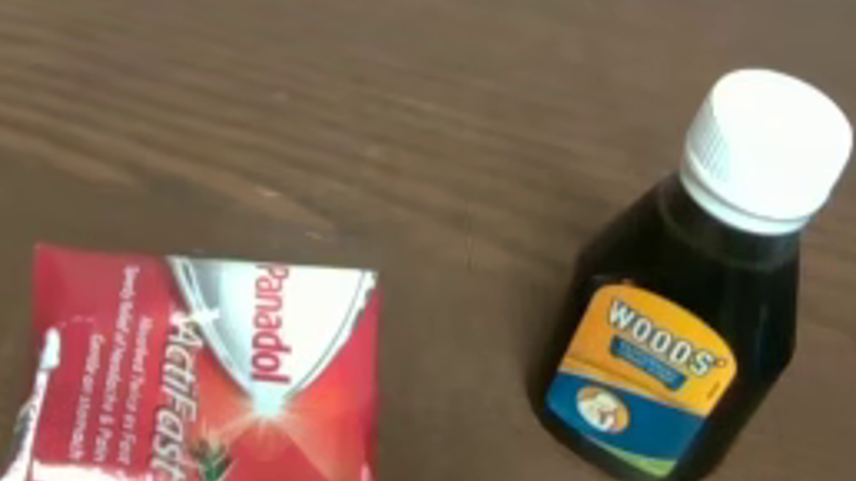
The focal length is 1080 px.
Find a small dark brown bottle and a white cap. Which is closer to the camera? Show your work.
Small dark brown bottle: pixel (665, 363), depth ≈ 24.7 cm
White cap: pixel (768, 147), depth ≈ 21.4 cm
Depths: 21.4 < 24.7
Closer: white cap
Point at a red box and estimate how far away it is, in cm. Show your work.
Pixel: (194, 439)
Opposite edges: (25, 409), (373, 427)
Size in pixels = √((373 − 25)² + (427 − 409)²) = 348 px
Physical size ≈ 7.6 cm
Depth = focal length × physical size ÷ size in pixels = 1080 × 7.6 ÷ 348 = 23.6 cm
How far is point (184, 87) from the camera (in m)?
0.37
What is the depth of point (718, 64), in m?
0.43
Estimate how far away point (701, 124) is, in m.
0.22
